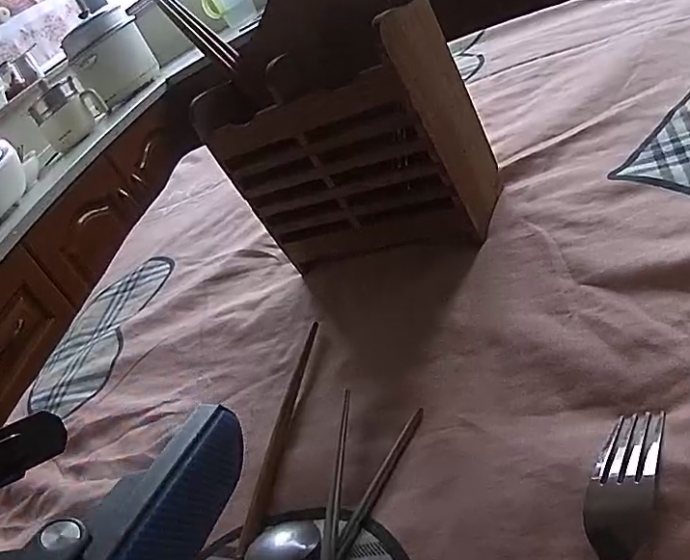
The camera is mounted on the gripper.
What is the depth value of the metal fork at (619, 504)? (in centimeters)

~16.3 centimeters

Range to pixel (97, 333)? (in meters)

~0.530 meters

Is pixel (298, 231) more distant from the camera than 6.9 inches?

Yes

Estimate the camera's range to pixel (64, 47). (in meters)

~1.695 meters

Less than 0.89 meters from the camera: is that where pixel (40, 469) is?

Yes

